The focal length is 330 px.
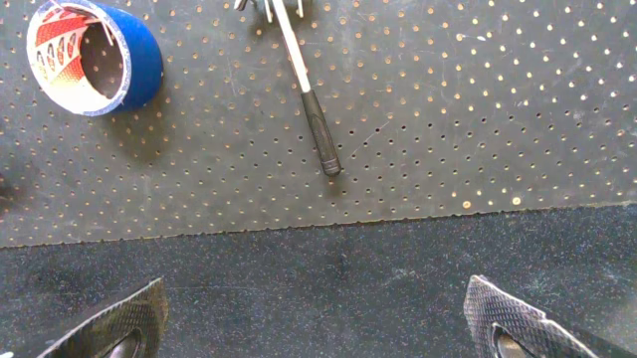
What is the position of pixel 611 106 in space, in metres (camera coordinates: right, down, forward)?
(0.280, -0.071, 0.307)

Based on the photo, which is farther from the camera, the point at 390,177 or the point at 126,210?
the point at 126,210

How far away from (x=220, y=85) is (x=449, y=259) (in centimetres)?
27.6

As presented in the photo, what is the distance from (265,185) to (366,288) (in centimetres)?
15.1

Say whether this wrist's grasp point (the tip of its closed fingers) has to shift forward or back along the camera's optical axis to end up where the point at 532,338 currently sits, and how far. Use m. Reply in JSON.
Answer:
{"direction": "back", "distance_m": 0.029}

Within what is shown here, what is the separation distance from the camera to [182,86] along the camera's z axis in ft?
1.05

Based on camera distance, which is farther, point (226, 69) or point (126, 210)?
point (126, 210)

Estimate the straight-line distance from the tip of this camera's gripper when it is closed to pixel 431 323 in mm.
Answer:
193

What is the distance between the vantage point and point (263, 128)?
331 mm

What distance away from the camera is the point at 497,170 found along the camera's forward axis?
1.103 ft

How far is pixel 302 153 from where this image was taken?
0.34 meters

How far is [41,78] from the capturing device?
0.28 m

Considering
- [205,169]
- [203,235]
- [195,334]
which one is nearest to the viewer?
[195,334]

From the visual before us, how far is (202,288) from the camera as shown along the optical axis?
0.31 m

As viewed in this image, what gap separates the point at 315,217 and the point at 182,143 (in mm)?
163

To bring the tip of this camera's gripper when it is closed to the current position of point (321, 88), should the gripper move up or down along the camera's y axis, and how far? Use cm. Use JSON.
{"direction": "up", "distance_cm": 12.1}

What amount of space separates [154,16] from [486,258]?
0.38 meters

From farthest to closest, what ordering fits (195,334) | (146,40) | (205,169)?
(205,169), (146,40), (195,334)

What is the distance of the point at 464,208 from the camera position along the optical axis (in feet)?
1.16

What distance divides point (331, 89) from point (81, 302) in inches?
12.49

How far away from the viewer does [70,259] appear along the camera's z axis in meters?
0.37

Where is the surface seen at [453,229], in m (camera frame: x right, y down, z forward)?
(0.143, 0.049, 0.341)

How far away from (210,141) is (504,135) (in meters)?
0.30

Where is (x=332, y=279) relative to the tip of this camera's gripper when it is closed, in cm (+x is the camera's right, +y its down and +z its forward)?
(1.5, 6.0, 20.2)

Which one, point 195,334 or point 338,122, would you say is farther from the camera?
point 338,122

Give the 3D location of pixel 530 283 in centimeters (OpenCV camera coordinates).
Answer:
(18.0, 8.6, 27.3)

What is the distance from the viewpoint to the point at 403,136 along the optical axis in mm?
327
